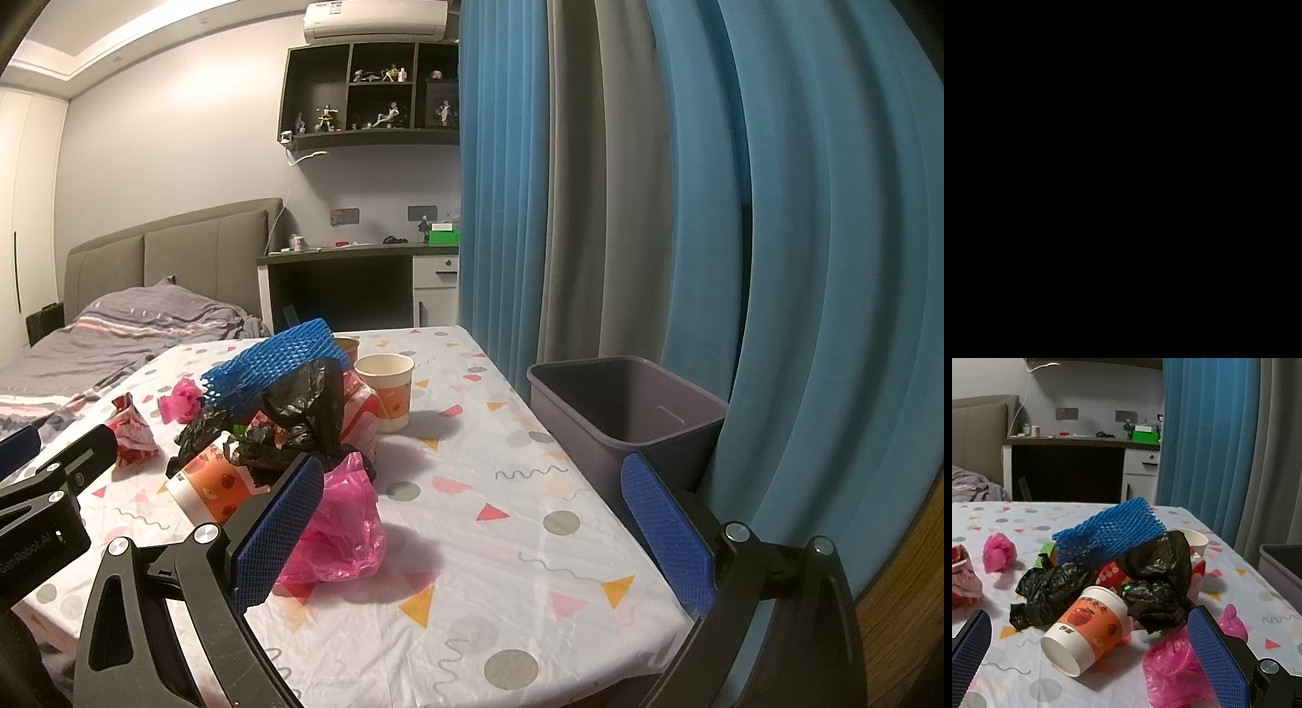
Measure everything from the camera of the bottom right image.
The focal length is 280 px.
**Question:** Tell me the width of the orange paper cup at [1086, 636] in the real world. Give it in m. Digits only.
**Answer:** 0.059

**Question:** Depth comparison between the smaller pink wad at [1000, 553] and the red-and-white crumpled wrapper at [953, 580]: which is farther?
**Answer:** smaller pink wad

